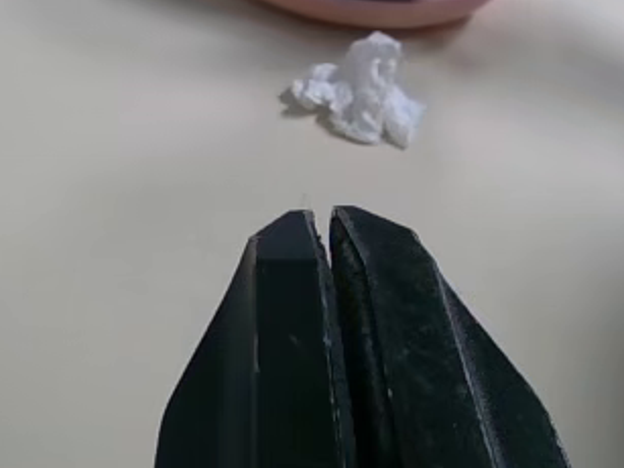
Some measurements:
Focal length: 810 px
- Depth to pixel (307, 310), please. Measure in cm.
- 7.4 cm.
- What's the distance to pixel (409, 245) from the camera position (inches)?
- 3.3 in.
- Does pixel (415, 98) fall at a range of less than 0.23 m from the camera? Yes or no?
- No.
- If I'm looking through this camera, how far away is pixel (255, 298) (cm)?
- 7.5 cm.
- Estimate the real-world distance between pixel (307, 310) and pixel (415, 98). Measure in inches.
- 12.3 in.
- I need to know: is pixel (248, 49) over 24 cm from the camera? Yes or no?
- Yes.
